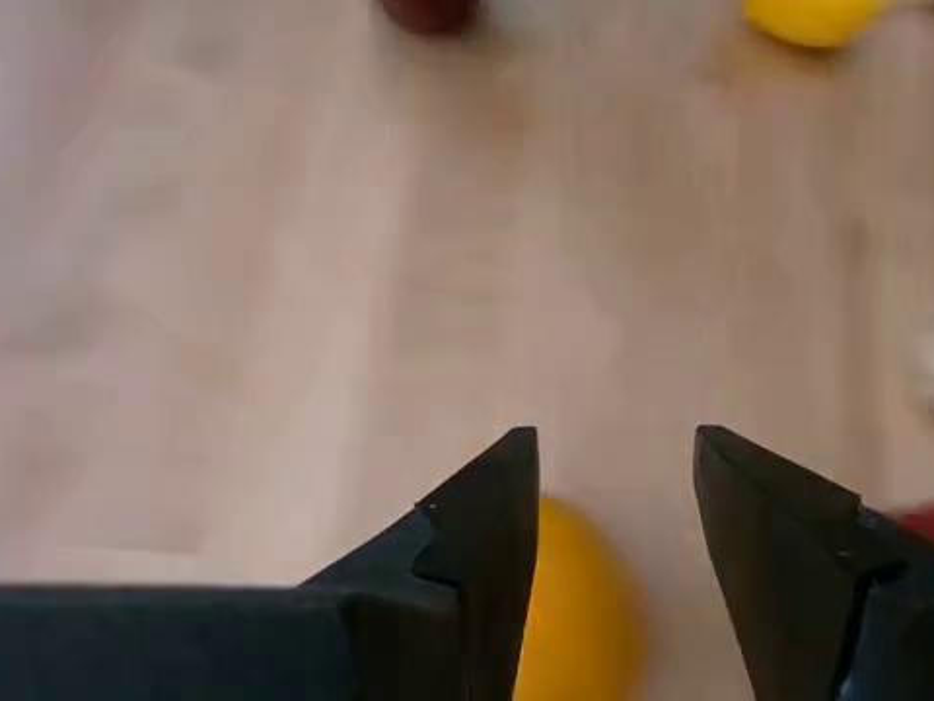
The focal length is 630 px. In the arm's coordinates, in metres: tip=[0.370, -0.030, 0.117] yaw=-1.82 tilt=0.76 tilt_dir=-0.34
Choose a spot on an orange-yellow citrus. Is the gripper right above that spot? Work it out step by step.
Orange-yellow citrus: pixel (574, 608)
Spot straight below the gripper: (574, 532)
Error right in the picture ≈ -0.001 m
Error up in the picture ≈ -0.021 m
Picture right, in the arm's axes = (cos(yaw), sin(yaw)) = (cos(-1.82), sin(-1.82)) = (-0.247, -0.969)
Picture up, in the arm's axes = (-sin(yaw), cos(yaw)) = (0.969, -0.247)
Move = error right * picture right + error up * picture up = -0.001 * (-0.247, -0.969) + (-0.021) * (0.969, -0.247) = (-0.020, 0.006) m
Goal = tip + move = (0.370, -0.030) + (-0.020, 0.006) = (0.350, -0.024) m
Length of the move = sqrt((-0.020)^2 + 0.006^2) = 0.021 m
Lined up (within 0.02 m)? 0.021 >= 0.02, so no
